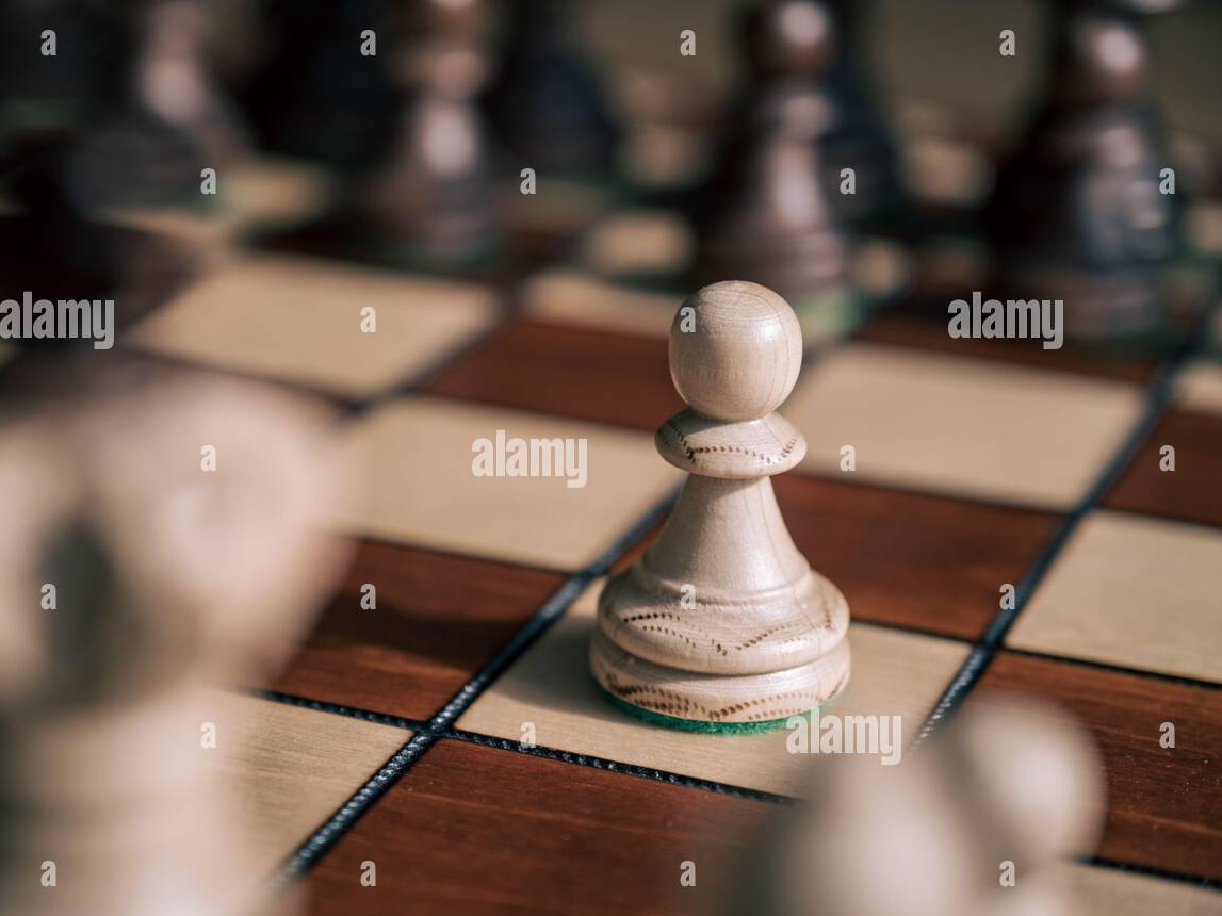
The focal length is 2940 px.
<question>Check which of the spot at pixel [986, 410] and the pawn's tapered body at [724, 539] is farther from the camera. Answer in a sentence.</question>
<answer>The spot at pixel [986, 410] is further.</answer>
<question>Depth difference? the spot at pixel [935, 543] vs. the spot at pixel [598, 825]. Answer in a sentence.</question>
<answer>Depth difference is 0.065 m.</answer>
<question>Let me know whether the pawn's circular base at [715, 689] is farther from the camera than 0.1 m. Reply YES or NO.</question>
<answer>YES</answer>
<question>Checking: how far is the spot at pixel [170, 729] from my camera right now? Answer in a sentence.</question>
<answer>It's 0.179 m away.</answer>
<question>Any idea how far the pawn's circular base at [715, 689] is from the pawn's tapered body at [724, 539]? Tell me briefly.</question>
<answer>0.016 m or so.</answer>
